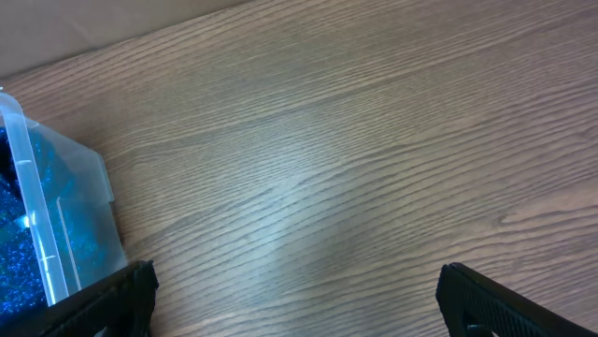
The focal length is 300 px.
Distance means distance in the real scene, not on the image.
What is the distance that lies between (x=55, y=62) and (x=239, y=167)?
0.294 metres

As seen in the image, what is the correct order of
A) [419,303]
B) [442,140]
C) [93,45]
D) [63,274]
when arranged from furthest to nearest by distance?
[93,45], [442,140], [419,303], [63,274]

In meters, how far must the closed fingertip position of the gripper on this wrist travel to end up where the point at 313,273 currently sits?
0.269

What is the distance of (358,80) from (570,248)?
316 millimetres

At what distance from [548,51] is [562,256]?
257mm

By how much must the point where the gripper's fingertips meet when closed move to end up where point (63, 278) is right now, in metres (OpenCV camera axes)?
(-0.179, 0.050, 0.136)

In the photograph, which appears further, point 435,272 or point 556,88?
point 556,88

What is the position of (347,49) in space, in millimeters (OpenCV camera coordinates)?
(67, -155, 398)

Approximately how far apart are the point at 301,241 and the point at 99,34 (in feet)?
1.214

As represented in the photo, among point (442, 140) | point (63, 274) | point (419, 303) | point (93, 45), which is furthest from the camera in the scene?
point (93, 45)

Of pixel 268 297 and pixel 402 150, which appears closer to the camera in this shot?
pixel 268 297

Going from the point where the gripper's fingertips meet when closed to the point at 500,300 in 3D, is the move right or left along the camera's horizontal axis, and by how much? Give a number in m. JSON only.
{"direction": "right", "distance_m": 0.046}

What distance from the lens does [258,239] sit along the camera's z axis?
0.357m

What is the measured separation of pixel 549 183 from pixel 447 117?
0.466 ft

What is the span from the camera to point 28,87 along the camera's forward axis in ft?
1.312

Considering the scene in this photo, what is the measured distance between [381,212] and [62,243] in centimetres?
31.6

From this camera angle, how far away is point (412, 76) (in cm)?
38.9

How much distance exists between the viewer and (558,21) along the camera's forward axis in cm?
39.7

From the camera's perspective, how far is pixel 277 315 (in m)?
0.342

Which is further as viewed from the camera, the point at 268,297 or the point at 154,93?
the point at 154,93

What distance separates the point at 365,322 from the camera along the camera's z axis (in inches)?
13.30

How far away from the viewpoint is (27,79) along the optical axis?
402mm

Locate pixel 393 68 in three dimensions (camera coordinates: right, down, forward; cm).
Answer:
(12.6, -12.7, 39.1)

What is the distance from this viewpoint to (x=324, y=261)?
0.351 m

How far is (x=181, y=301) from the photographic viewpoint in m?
0.347

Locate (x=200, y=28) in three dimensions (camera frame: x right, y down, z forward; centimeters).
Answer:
(-13.0, -18.8, 40.9)

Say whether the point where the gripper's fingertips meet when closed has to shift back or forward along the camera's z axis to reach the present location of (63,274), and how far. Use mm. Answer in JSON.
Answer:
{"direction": "forward", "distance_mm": 137}
